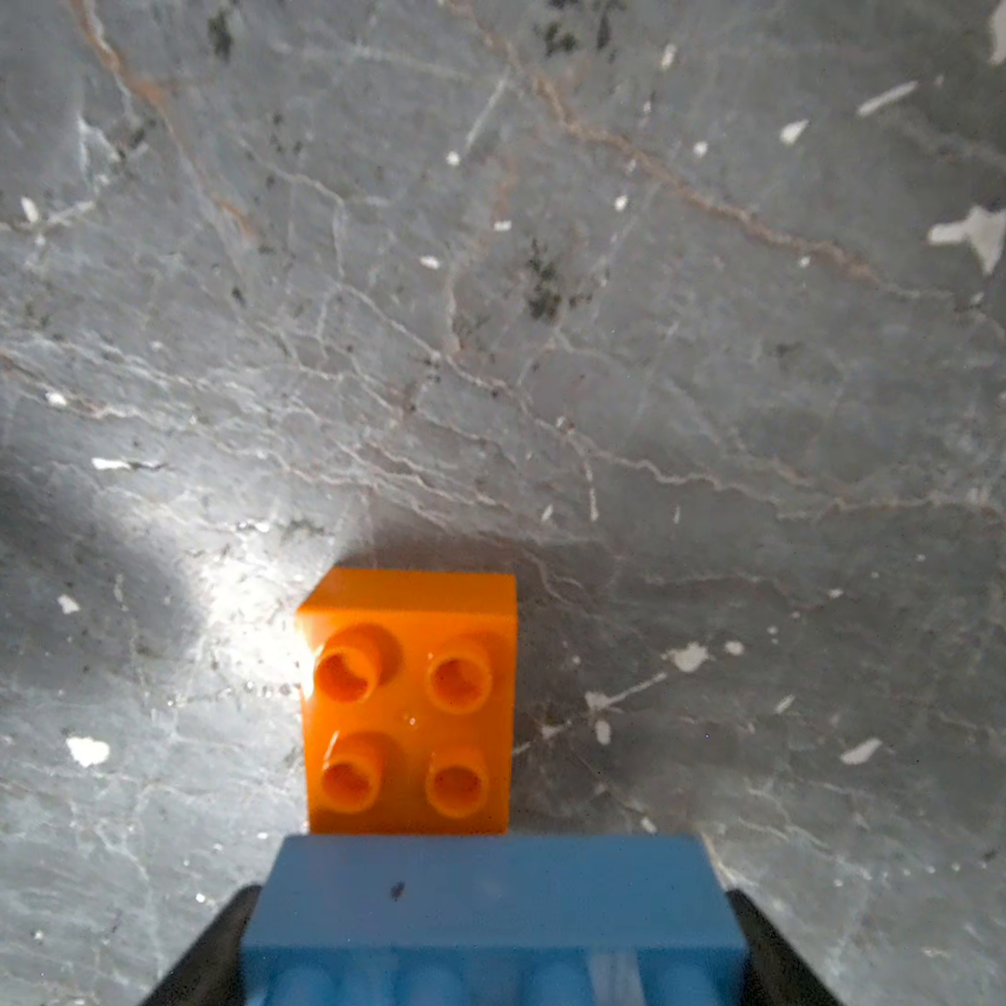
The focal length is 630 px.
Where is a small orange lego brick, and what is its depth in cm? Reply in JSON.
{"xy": [410, 639], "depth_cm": 8.9}
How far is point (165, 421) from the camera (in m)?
0.10
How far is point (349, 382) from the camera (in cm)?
9.8
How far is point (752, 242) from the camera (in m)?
0.09
